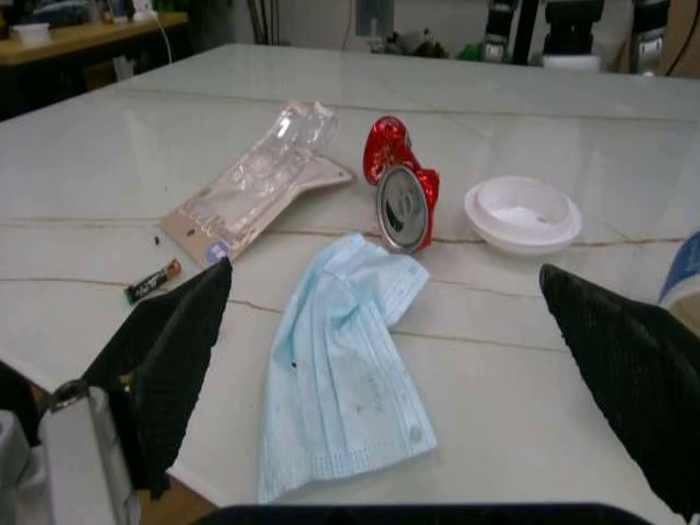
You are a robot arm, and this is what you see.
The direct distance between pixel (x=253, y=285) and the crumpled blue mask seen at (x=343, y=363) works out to 0.094 m.
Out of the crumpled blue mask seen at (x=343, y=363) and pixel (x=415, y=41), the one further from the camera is pixel (x=415, y=41).
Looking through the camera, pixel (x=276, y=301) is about 0.254 m away.
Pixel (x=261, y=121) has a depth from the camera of 0.525 m.
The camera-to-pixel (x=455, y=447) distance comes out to 0.175 m.
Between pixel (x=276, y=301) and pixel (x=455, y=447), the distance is 0.139 m.
